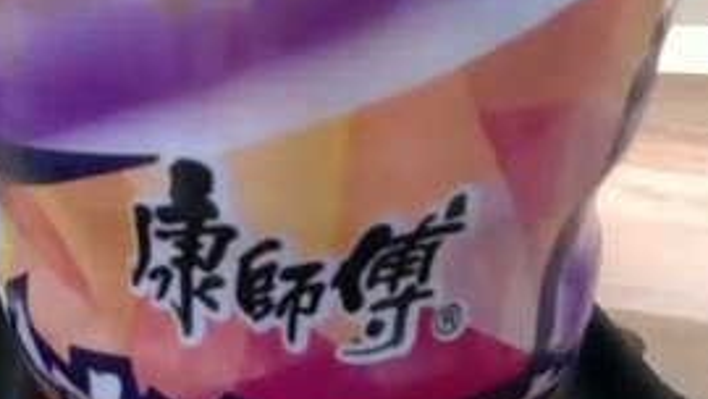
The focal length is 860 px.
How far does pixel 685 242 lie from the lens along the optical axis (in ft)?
1.600

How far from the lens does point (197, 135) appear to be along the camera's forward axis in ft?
0.202

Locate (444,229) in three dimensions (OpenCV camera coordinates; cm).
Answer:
(0.7, 0.2, 6.9)

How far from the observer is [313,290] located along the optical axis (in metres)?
0.068

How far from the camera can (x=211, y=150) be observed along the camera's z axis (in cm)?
6.2

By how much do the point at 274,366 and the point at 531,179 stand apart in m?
0.025

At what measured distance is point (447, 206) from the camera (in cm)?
6.8

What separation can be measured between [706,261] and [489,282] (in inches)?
17.79

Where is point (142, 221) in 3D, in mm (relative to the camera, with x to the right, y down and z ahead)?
(-16, 2, 65)

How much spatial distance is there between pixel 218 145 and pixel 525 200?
0.025 m

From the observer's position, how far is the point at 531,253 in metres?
0.074

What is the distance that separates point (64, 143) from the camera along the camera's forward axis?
0.064m

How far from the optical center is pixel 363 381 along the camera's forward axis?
7.3cm

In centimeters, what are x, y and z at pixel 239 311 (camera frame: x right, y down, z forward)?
(-0.9, 0.9, 6.8)

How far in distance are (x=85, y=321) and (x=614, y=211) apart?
0.443 meters

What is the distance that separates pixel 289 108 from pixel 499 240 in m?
0.021

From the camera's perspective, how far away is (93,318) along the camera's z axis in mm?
71
